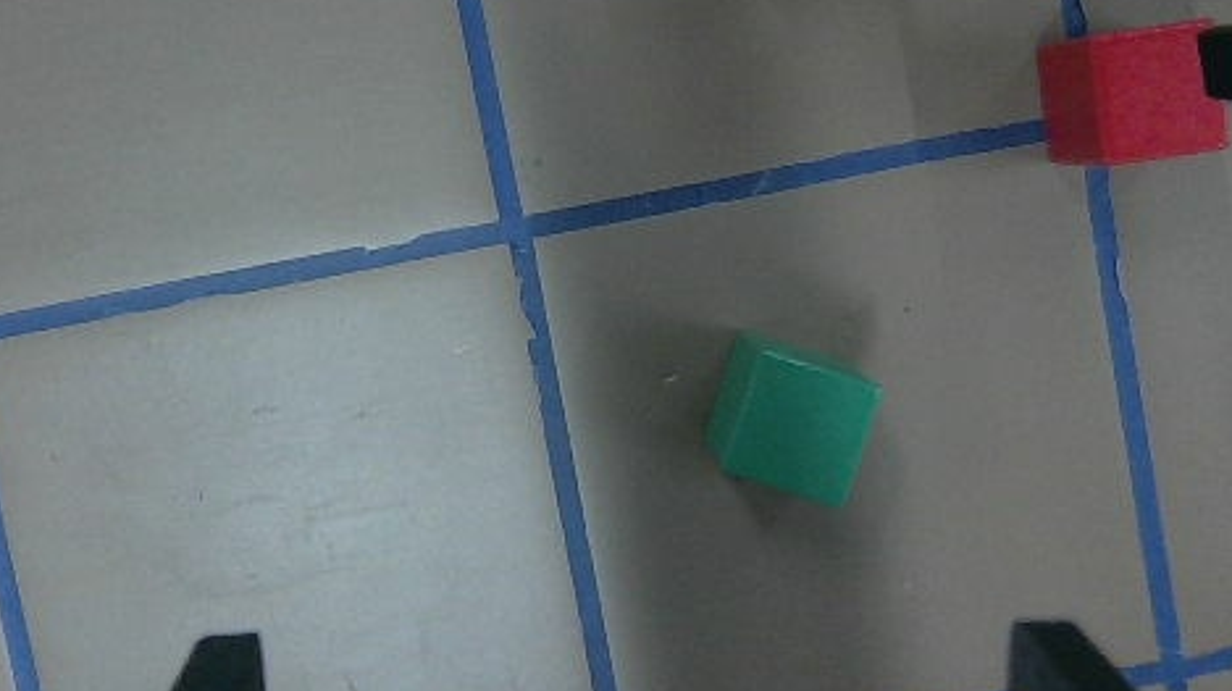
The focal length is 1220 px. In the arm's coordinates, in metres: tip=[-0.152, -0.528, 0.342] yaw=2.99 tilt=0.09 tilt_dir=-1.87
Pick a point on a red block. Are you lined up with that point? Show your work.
Red block: at (1122, 95)
Spot straight below the gripper: (558, 338)
Error right in the image ~ 0.210 m
Error up in the image ~ 0.094 m
Image right, in the arm's axes = (cos(yaw), sin(yaw)) = (cos(2.99), sin(2.99)) = (-0.989, 0.151)
Image up, in the arm's axes = (-sin(yaw), cos(yaw)) = (-0.151, -0.989)
Move = error right * image right + error up * image up = 0.210 * (-0.989, 0.151) + 0.094 * (-0.151, -0.989) = (-0.222, -0.061) m
New position = tip + move = (-0.152, -0.528) + (-0.222, -0.061) = (-0.374, -0.589) m
Distance to move = sqrt((-0.222)**2 + (-0.061)**2) = 0.230 m
Lined up (within 0.02 m)? 0.230 >= 0.02, so no
